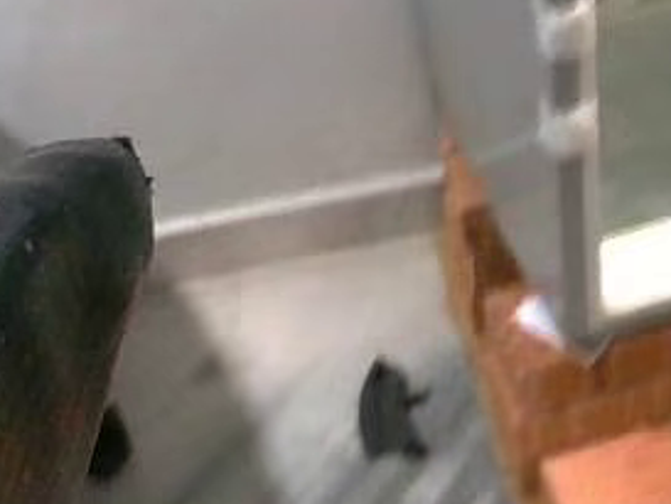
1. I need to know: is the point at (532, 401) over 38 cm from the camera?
Yep
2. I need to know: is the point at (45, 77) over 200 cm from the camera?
Nope
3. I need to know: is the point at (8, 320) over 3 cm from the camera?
Yep
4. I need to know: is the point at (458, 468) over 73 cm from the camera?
Yep
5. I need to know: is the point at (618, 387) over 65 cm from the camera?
Yep
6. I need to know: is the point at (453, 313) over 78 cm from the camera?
Yep
